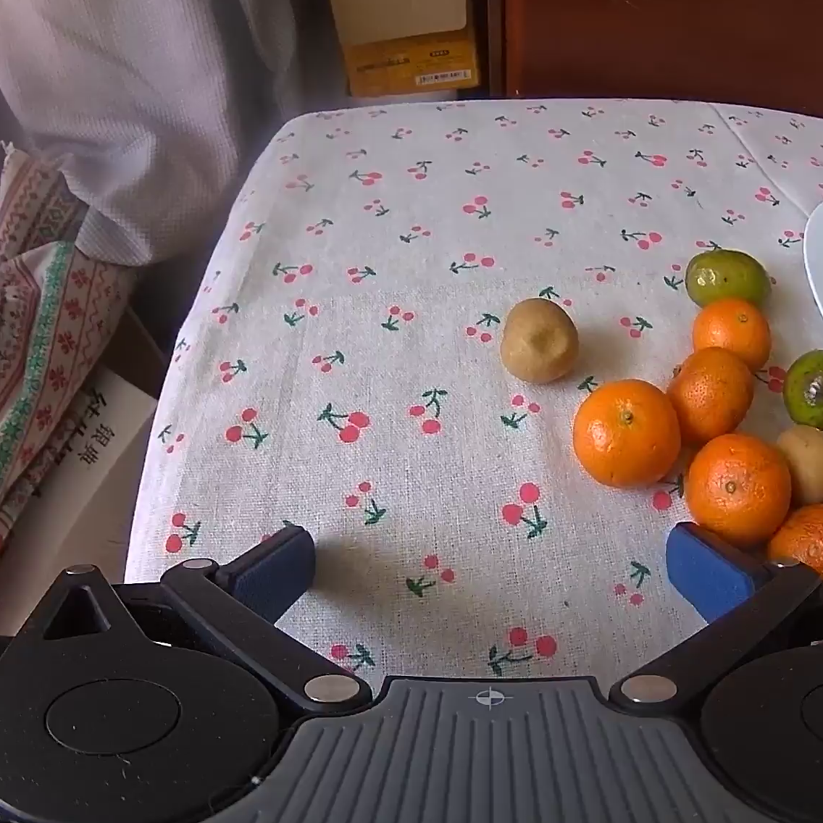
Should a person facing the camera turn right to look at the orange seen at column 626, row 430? no
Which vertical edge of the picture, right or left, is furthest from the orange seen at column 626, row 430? left
